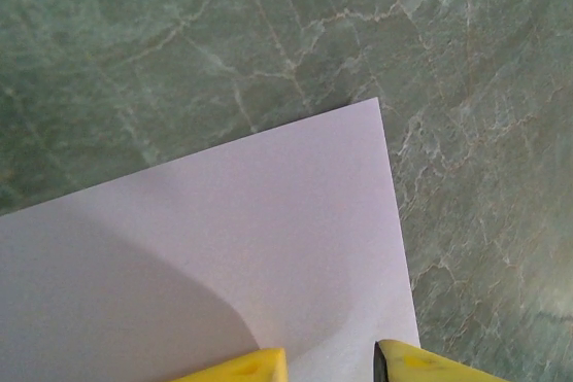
What would it take, sideways and vertically, for the arm to point at the paper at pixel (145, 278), in cm? Correction is 3.3 cm left and 3.0 cm up.
For this image, determine the depth of the paper. (Unit: cm) It's roughly 7.2 cm from the lens.
